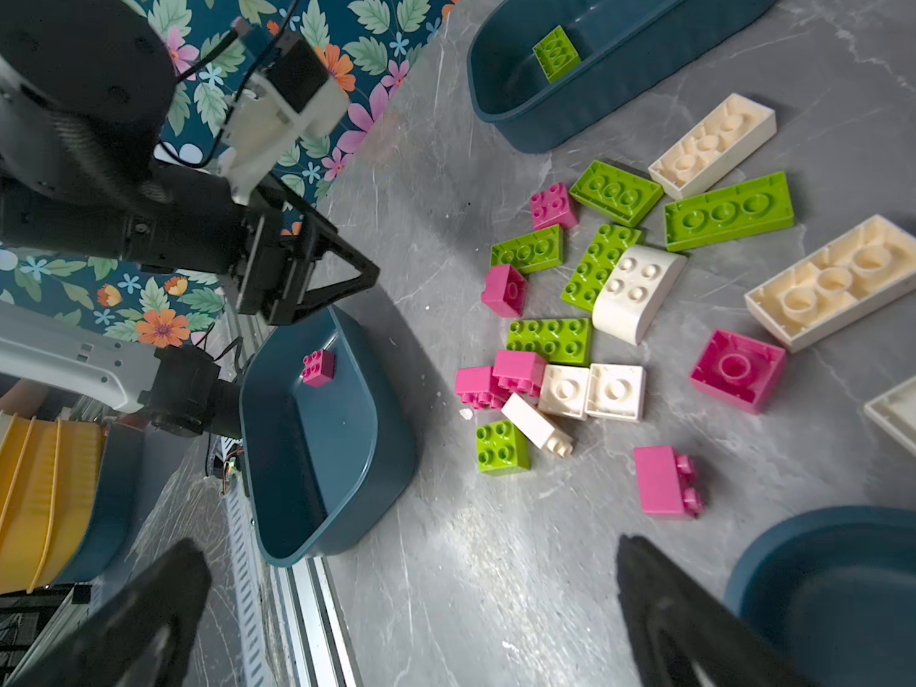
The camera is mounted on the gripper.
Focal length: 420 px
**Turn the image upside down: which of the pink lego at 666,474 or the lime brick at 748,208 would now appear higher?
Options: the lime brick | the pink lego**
the pink lego

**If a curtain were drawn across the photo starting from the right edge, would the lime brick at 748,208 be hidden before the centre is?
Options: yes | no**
yes

